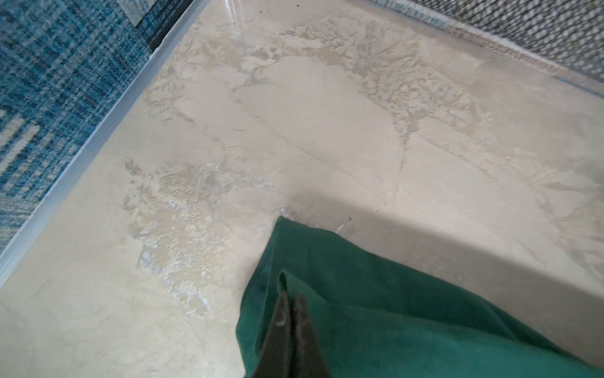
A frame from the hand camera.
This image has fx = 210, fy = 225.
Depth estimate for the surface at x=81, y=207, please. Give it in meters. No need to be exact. It's 0.18 meters away.
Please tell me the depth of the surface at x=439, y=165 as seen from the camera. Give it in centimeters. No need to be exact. The depth is 20 centimeters.
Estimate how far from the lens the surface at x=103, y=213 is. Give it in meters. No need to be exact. The camera is 0.18 meters from the surface at x=103, y=213.
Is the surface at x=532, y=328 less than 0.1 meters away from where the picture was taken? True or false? False.
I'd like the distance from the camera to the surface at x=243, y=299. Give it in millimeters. Depth: 168 millimeters.
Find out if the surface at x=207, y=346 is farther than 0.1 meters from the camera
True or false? True.
